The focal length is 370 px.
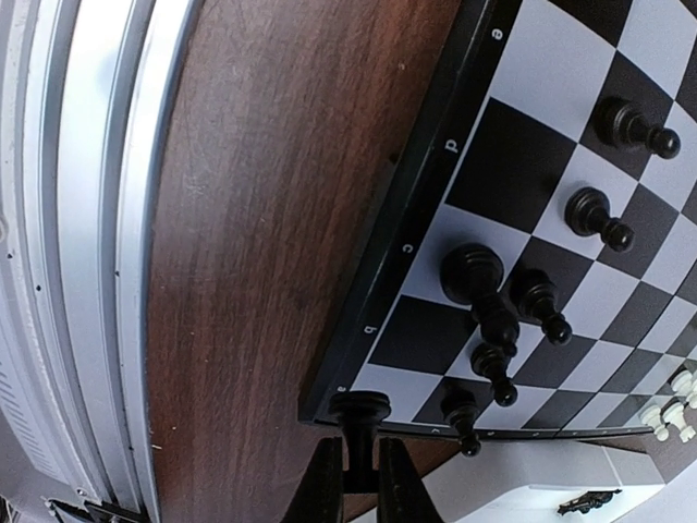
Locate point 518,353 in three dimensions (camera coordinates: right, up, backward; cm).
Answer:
(6.4, -3.7, -13.0)

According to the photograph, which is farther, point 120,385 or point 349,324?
point 120,385

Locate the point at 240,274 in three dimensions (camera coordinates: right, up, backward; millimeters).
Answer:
(-40, -5, -125)

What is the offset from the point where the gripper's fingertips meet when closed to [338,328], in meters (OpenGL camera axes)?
(-0.007, 0.032, -0.026)

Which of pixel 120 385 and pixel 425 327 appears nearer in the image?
pixel 425 327

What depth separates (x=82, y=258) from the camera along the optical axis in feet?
0.383

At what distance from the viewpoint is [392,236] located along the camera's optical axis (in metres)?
0.102

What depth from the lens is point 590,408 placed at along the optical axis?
16.0cm

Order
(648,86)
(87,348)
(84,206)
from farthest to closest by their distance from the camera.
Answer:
(87,348)
(84,206)
(648,86)

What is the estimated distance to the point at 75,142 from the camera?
0.095 meters

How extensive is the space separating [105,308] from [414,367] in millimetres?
127

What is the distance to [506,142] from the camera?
8.9 centimetres

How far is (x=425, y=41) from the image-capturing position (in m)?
0.090

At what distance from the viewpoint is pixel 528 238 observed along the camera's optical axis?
104 millimetres

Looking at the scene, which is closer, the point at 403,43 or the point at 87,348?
the point at 403,43

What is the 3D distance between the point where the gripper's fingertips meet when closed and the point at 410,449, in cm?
11.5

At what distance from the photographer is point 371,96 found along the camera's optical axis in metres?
0.098

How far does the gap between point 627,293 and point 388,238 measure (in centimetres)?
10.3

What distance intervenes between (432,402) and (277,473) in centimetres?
12.4

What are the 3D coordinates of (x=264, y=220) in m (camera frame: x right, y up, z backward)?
(-0.029, 0.012, -0.116)

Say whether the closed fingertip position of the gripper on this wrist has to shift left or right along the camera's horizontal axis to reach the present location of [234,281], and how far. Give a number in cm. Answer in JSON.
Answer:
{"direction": "left", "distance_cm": 4.4}

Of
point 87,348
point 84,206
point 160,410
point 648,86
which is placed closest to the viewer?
point 648,86

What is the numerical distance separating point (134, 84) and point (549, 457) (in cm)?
26.2

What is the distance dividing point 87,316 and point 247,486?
157mm

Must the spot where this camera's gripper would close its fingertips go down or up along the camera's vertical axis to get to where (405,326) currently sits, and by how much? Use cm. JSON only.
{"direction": "up", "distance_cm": 3.2}

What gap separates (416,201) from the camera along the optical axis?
97mm

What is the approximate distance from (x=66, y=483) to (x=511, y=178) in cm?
40.7
